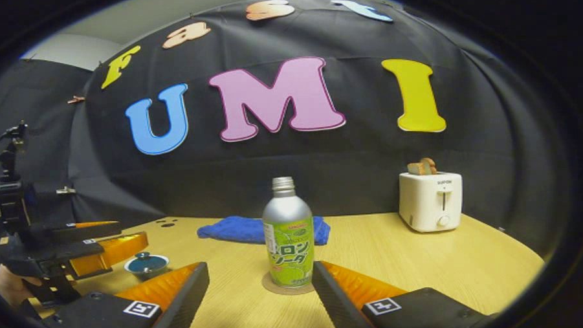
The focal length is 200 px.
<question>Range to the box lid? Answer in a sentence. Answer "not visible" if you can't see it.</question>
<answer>not visible</answer>
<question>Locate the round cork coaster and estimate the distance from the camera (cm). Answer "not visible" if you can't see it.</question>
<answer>(275, 287), 23.6 cm</answer>
